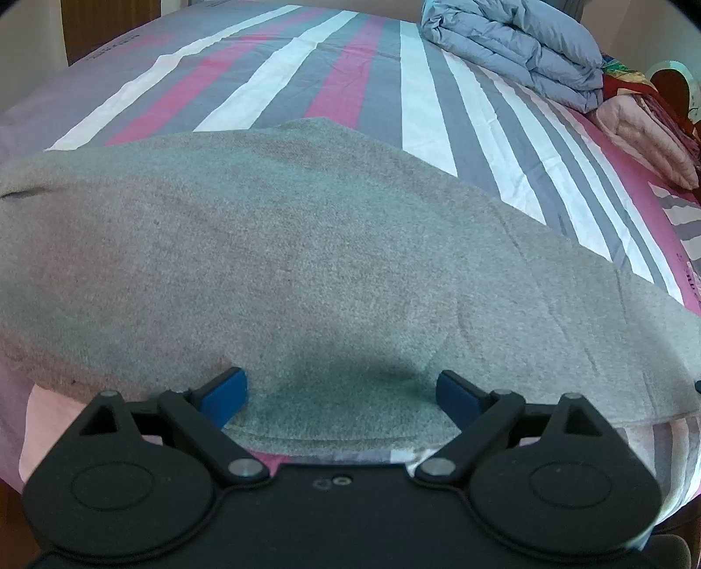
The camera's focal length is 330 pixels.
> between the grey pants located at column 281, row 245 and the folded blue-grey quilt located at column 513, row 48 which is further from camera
folded blue-grey quilt
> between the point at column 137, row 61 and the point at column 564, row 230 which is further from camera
point at column 137, row 61
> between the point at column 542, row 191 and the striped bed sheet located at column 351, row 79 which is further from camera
striped bed sheet located at column 351, row 79
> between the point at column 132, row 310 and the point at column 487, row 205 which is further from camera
point at column 487, row 205
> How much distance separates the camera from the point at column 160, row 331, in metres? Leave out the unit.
0.154
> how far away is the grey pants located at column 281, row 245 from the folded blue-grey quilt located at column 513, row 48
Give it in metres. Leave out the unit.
0.876
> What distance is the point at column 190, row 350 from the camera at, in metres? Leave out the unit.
0.153
